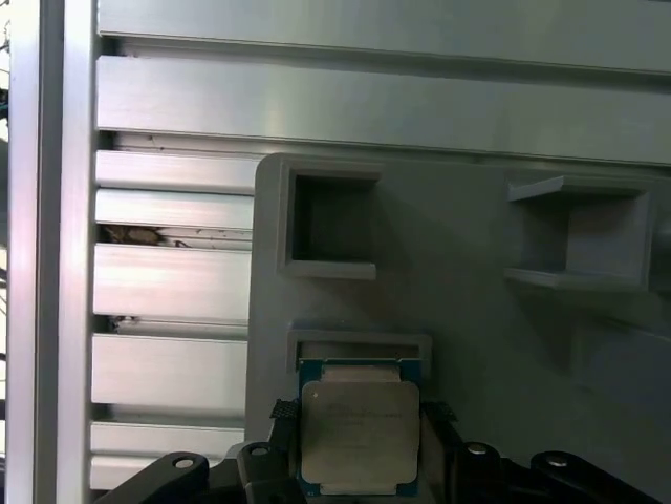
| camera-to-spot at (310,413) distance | 14.1 cm |
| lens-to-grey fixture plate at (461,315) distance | 17.8 cm |
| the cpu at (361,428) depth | 14.2 cm |
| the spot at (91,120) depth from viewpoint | 17.4 cm |
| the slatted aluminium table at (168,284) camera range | 18.0 cm |
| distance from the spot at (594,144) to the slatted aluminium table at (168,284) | 19.7 cm |
